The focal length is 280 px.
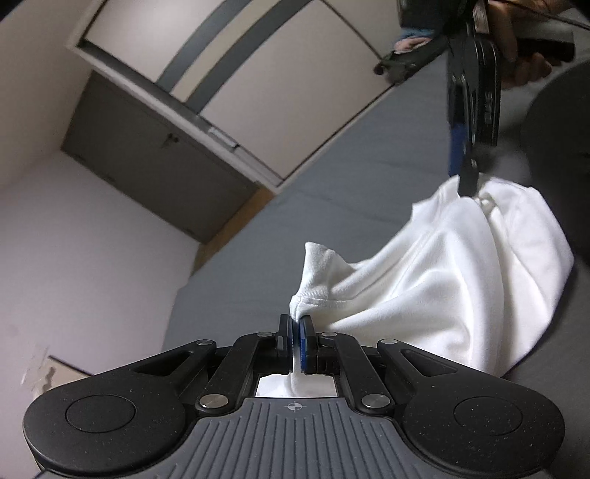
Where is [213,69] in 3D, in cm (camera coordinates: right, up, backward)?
(-46.1, 111.5, -143.9)

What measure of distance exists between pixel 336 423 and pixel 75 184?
283.6 centimetres

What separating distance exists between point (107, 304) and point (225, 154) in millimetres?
1383

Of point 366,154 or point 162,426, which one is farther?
point 366,154

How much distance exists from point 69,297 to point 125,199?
121.0 centimetres

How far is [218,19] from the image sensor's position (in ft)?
4.001

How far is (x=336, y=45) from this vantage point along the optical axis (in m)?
1.343

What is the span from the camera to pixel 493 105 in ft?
0.524

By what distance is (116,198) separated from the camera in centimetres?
230.9

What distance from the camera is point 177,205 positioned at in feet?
8.412

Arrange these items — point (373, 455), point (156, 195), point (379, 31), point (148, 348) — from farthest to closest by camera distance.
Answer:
1. point (156, 195)
2. point (148, 348)
3. point (379, 31)
4. point (373, 455)

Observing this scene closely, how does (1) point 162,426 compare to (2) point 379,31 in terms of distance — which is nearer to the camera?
(1) point 162,426

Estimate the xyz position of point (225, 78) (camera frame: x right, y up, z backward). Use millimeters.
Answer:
(-385, 1058, -1485)

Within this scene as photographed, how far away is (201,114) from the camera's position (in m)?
1.637

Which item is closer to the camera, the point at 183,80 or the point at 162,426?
the point at 162,426

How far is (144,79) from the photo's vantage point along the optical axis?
144.4 cm

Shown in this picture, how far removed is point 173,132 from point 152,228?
93.8 cm

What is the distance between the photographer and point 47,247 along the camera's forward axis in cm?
153.8

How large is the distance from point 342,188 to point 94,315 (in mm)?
1922

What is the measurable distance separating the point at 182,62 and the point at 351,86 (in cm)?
107.9

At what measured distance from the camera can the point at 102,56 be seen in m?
1.254

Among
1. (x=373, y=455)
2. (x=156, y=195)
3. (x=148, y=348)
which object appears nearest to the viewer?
(x=373, y=455)

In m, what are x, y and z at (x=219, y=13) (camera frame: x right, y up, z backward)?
(-0.407, 1.395, -1.192)
